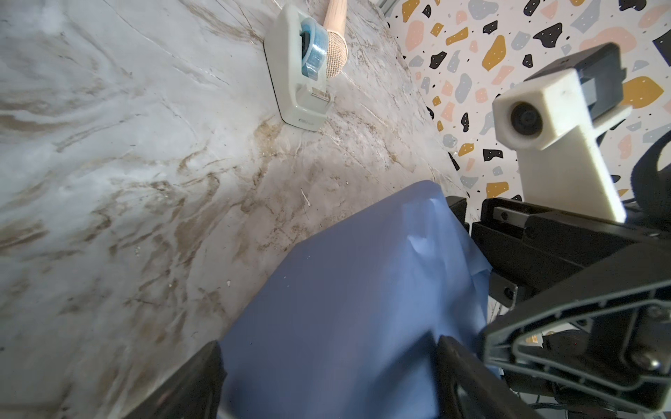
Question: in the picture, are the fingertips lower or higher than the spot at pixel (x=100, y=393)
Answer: higher

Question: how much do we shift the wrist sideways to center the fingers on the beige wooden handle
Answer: right 0.7 centimetres

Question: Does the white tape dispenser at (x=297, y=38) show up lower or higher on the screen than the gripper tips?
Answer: higher

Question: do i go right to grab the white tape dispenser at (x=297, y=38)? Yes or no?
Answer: no

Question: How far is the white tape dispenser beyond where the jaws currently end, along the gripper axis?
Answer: approx. 24.6 centimetres

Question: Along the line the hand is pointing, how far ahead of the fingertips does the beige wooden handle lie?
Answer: approx. 37.2 centimetres

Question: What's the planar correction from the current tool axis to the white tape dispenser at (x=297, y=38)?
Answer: left 3.2 centimetres, then up 13.9 centimetres

